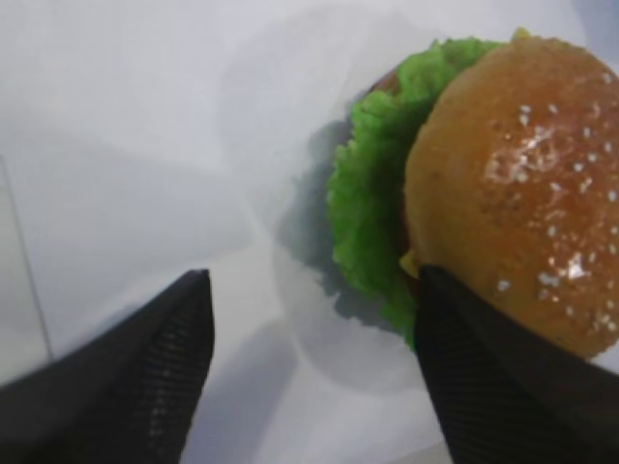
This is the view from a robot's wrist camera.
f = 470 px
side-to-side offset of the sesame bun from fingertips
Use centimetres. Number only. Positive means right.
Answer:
+4.5
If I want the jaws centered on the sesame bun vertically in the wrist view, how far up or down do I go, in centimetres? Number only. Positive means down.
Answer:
-3.5
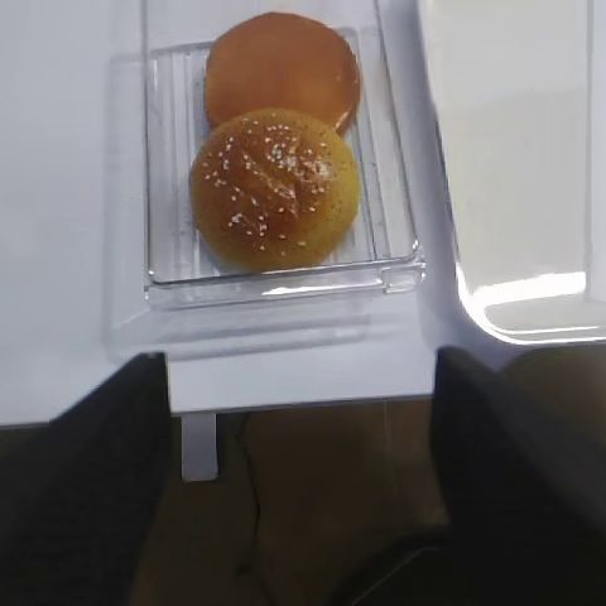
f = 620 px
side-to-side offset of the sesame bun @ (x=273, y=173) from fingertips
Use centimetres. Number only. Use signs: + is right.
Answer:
-0.9
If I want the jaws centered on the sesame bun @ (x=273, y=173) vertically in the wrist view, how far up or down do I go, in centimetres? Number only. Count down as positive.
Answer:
-0.3
